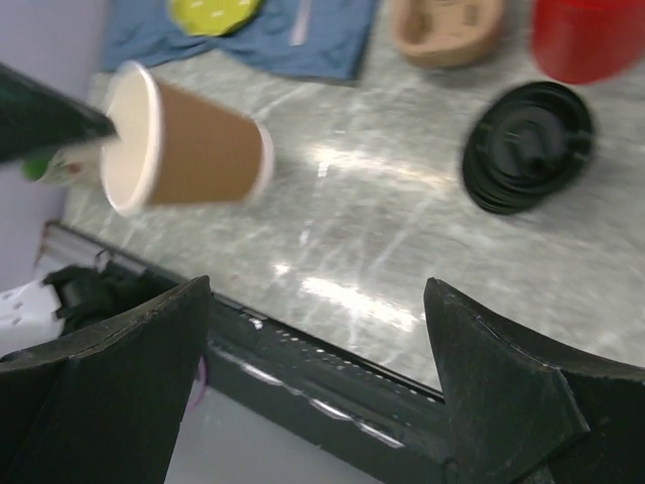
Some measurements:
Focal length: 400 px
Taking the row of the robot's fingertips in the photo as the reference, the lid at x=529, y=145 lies above it.
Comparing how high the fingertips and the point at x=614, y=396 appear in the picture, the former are higher.
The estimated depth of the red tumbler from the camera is 31.3 cm.
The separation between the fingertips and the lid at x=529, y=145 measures 25.8 cm.
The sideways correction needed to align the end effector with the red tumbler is 20.8 cm right.
